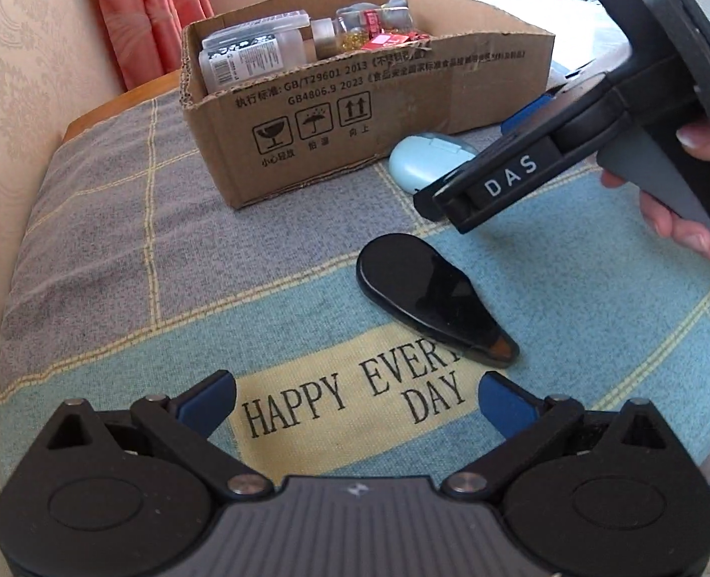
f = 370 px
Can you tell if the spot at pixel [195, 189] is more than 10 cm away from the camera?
yes
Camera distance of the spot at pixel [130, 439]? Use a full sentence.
The distance from the camera to the spot at pixel [130, 439] is 8.1 cm.
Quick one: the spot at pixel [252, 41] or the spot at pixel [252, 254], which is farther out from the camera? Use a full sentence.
Comparing the spot at pixel [252, 41] and the spot at pixel [252, 254], the more distant object is the spot at pixel [252, 41].
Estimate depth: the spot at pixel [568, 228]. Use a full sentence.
From the look of it, the spot at pixel [568, 228] is 19.6 cm from the camera.
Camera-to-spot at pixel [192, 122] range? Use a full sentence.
The spot at pixel [192, 122] is at a depth of 16.0 cm.
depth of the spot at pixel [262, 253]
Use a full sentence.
From the look of it, the spot at pixel [262, 253] is 20.1 cm from the camera.
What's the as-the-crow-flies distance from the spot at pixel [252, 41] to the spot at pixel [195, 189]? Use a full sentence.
The vector from the spot at pixel [252, 41] to the spot at pixel [195, 189] has a length of 12.8 cm.
